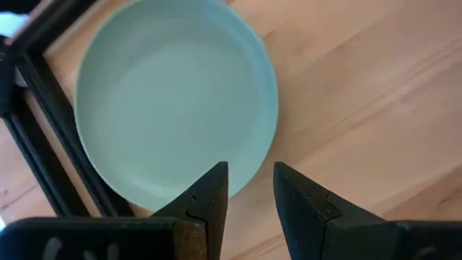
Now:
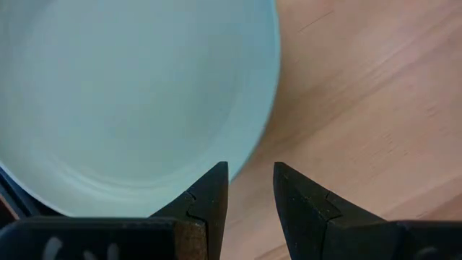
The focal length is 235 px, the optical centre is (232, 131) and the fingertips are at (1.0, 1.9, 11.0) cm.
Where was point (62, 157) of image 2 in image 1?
[131, 167]
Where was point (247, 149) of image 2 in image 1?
[256, 164]
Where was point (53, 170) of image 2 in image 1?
[125, 175]
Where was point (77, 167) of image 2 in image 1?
[140, 174]
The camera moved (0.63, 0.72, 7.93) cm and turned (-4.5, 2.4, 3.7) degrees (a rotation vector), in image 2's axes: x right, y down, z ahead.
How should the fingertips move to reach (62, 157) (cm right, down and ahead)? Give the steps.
Same point in image 1: (131, 167)
Lens distortion: small
Without the rotation = (131, 167) rotated by (4.5, -2.4, -3.7) degrees = (122, 156)
Shift in x = 122 - 62 = 60 px
Pixels from centre = 122 - 232 = -110 px
Depth = (focal length * move right - pixels from centre * move ahead) / shift = (235 * 0.63 - (-110) * 7.93) / 60 = (148.05 - (-872.3)) / 60 = 1020.35 / 60 = 17.0 cm
Right of the camera ≈ -12.5 cm
Down from the camera ≈ 1.9 cm
Offset = (right, down, depth) - fingertips = (-12.5, 1.9, 17.0) - (1.0, 1.9, 11.0) = (-13.5, 0.0, 6.0) cm
Between the fingers? no
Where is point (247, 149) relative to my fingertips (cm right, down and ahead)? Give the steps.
Same point in image 1: (256, 164)
Lens distortion: small
Without the rotation = (256, 164) rotated by (4.5, -2.4, -3.7) degrees = (247, 144)
Shift in y = 144 - 149 = -5 px, too small to triangulate
Depth by eye ≈ 13.2 cm
Right of the camera = (x - centre x) * depth / focal length = (247 - 232) * 13.2 / 235 = 0.8 cm
Down from the camera = (y - centre y) * depth / focal length = (149 - 131) * 13.2 / 235 = 1.0 cm
Offset = (right, down, depth) - fingertips = (0.8, 1.0, 13.2) - (1.0, 1.9, 11.0) = (-0.2, -0.9, 2.2) cm
Between the fingers? no
